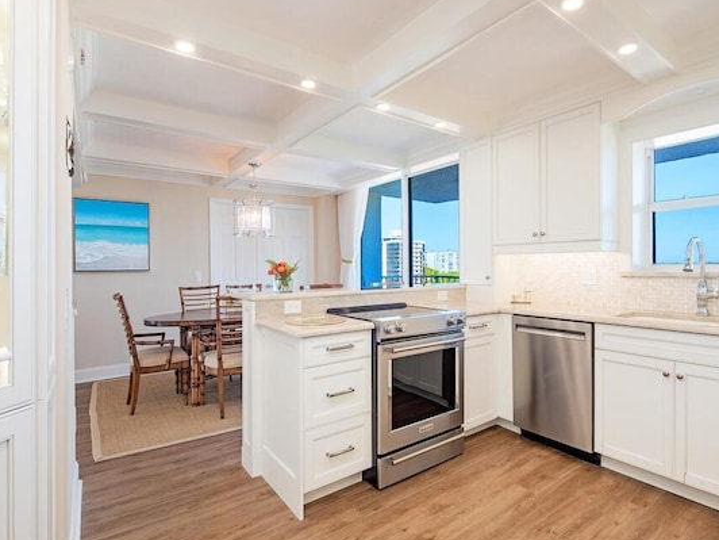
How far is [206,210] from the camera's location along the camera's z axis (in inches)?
221

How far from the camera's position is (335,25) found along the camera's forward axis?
2.17 m

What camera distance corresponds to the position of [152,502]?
226 cm

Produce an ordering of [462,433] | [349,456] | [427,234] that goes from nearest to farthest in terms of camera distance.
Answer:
[349,456], [462,433], [427,234]

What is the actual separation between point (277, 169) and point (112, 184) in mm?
1967

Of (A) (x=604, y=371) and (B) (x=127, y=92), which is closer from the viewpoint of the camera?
(A) (x=604, y=371)

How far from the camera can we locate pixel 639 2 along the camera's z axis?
186cm

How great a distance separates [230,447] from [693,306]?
11.0 ft

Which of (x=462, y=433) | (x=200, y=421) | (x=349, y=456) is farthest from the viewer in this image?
(x=200, y=421)

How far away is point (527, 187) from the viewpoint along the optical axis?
3.05 metres

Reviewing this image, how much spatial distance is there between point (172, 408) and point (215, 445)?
104 centimetres

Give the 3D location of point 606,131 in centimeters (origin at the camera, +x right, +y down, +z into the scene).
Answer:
(173, -97, 264)

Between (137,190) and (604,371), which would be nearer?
(604,371)

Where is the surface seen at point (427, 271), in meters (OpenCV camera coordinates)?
(0.83, 0.02, 4.68)

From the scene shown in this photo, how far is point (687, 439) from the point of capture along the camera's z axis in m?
2.03

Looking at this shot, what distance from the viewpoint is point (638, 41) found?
1937 mm

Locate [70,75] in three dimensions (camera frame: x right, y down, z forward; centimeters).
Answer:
(-129, -88, 185)

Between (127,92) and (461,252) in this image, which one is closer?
(127,92)

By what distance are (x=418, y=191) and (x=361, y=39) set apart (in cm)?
258

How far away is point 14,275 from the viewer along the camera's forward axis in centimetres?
104

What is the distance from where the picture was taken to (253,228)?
175 inches

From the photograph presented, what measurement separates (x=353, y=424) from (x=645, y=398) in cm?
170

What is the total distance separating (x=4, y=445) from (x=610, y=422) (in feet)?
9.24
